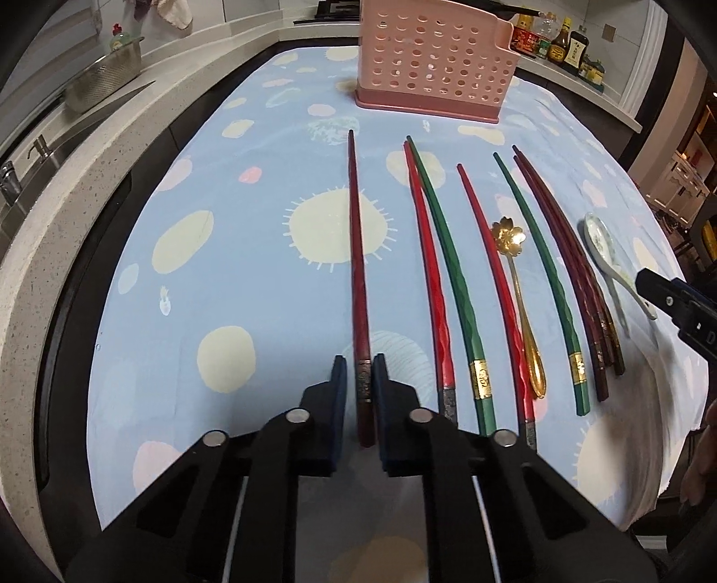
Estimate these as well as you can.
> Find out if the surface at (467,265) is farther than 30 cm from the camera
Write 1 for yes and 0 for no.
0
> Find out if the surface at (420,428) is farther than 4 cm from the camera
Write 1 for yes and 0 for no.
1
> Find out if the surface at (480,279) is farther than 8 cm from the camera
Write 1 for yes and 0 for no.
1
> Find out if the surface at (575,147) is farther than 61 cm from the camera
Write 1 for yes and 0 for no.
0
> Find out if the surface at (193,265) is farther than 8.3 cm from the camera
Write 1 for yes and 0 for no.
1
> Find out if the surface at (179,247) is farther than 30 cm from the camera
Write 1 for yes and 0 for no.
0
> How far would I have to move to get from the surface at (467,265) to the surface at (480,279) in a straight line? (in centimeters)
Roughly 1.1 cm
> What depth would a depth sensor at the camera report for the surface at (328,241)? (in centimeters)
Roughly 16.0 cm
